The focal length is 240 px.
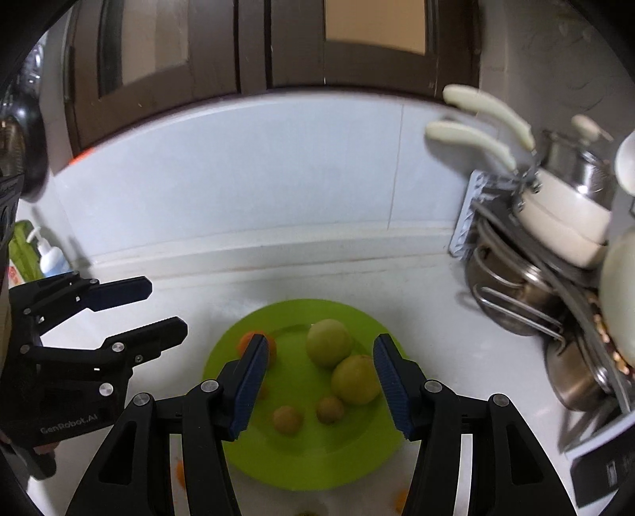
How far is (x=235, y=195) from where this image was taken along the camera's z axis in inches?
12.55

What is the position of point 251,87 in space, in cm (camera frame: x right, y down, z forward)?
(-10.3, -27.0, 27.1)

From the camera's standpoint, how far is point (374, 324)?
0.922 ft

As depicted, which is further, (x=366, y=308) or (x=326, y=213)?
(x=326, y=213)

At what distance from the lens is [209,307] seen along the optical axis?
0.328 m

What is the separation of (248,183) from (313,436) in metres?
0.316

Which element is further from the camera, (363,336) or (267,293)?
(267,293)

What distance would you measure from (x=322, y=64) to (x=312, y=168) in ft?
0.556

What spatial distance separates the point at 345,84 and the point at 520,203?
30.0 cm

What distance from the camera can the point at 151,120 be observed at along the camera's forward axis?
25.7cm

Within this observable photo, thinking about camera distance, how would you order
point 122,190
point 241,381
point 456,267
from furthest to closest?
1. point 456,267
2. point 122,190
3. point 241,381

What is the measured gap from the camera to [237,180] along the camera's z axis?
30.5cm

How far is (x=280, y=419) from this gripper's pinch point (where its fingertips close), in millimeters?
121

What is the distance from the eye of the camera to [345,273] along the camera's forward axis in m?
0.380

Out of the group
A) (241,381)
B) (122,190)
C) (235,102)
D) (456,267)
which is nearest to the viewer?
(241,381)

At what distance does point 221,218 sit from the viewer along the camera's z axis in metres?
0.339

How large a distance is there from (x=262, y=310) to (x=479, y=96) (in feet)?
1.236

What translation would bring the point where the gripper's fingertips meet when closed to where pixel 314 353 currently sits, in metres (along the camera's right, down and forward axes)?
(-0.008, 0.046, 0.110)

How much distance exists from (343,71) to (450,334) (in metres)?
0.404

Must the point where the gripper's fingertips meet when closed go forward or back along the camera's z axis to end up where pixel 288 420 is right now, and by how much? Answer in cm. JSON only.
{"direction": "forward", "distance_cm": 6.1}

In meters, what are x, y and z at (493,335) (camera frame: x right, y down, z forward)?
(0.248, 0.091, 0.280)

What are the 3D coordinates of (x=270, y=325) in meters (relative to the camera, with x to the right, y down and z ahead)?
(-0.061, 0.065, 0.287)

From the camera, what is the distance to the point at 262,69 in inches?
10.01

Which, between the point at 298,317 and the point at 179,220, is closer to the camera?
the point at 298,317

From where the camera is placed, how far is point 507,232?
0.818 ft

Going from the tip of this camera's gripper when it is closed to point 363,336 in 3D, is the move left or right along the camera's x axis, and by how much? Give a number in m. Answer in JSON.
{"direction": "right", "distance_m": 0.048}

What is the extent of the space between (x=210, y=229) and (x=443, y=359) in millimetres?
376
